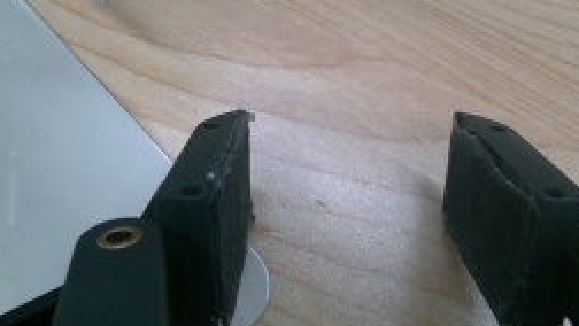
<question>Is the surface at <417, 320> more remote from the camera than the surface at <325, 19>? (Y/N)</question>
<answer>N.</answer>
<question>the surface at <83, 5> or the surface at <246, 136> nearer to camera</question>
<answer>The surface at <246, 136>.</answer>
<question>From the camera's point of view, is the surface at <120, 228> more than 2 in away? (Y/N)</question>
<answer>Y.</answer>
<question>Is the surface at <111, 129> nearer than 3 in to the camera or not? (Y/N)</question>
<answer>N.</answer>
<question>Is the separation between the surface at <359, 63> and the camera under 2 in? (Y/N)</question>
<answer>N.</answer>
